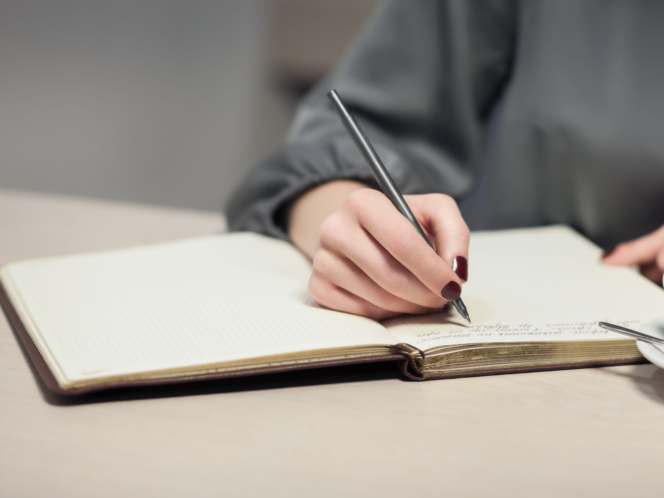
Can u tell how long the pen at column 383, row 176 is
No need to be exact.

around 14 centimetres

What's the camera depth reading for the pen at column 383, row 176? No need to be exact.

around 46 centimetres

